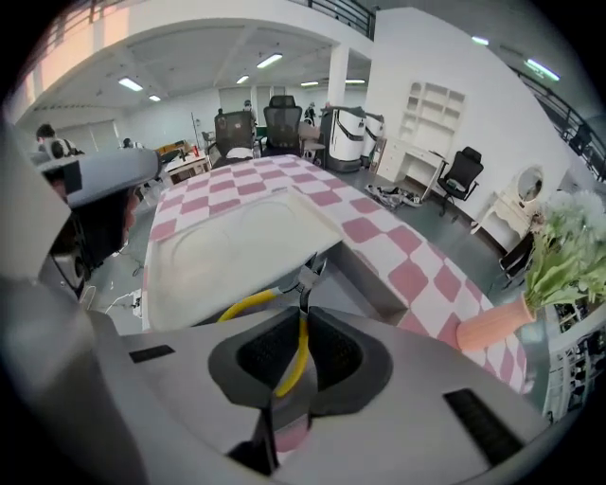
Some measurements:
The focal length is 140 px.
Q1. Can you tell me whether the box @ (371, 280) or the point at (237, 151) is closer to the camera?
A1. the box @ (371, 280)

